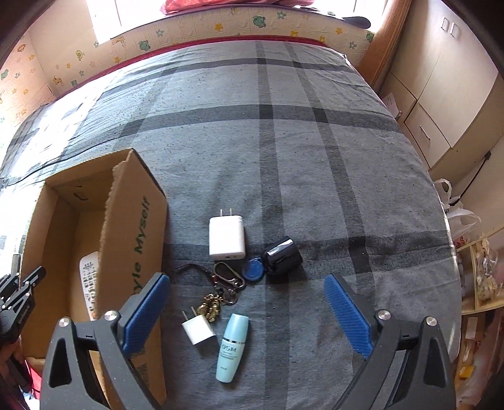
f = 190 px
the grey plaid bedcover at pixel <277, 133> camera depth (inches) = 12.8
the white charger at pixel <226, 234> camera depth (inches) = 9.1
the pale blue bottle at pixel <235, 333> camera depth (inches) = 7.3
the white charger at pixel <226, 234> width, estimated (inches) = 1.7
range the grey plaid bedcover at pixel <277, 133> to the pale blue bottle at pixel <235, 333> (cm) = 32.0
